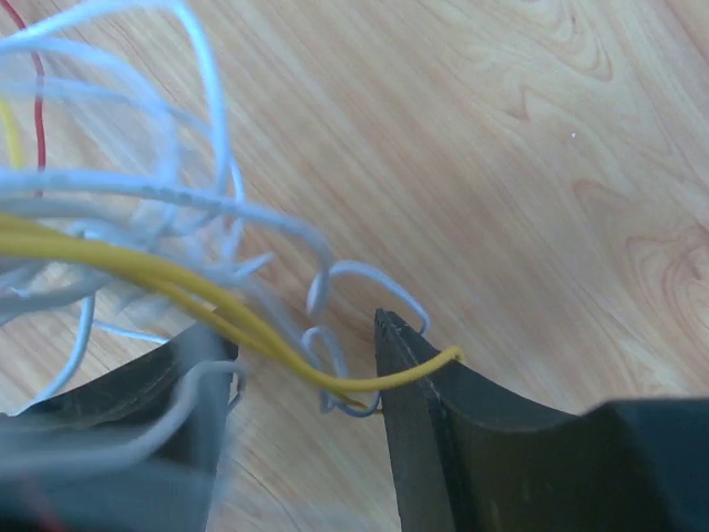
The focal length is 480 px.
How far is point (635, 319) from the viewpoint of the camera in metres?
0.16

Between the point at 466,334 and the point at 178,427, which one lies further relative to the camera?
the point at 466,334

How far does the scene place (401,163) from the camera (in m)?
0.15

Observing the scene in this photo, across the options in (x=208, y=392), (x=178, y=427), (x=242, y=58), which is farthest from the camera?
(x=242, y=58)

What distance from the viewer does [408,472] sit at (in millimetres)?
105

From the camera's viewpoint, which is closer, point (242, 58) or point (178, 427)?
point (178, 427)

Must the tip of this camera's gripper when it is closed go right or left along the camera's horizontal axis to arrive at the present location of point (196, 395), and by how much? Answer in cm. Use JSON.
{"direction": "left", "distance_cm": 1.9}

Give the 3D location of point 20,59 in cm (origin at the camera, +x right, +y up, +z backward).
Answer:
(-10.0, 6.2, -13.5)

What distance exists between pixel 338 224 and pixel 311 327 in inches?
1.33

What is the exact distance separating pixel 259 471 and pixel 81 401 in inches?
3.84

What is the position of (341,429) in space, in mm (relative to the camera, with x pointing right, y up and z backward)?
(-4, -54, -158)

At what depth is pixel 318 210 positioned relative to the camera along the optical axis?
14.7 cm

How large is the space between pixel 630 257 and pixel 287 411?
120mm

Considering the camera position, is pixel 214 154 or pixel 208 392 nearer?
pixel 208 392

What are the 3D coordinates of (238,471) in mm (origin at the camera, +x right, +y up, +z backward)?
(-39, -69, -158)

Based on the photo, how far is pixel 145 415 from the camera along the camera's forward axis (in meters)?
0.07

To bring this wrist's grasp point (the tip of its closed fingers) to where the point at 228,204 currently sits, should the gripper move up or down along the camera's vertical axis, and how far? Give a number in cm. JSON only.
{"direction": "up", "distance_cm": 3.6}

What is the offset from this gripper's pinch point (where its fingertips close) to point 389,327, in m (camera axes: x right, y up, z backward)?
(0.024, 0.000, 0.014)

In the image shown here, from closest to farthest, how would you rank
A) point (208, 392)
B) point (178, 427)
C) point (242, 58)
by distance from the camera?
1. point (178, 427)
2. point (208, 392)
3. point (242, 58)

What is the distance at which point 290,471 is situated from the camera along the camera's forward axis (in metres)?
0.16

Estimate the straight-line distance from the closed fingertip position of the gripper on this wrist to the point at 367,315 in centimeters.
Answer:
1.9

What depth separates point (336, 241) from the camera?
0.15 metres

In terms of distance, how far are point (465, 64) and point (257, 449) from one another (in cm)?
13.8

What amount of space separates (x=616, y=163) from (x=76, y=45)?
167 mm

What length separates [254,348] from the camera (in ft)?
0.46

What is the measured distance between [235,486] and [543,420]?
128mm

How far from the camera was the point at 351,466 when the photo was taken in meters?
0.16
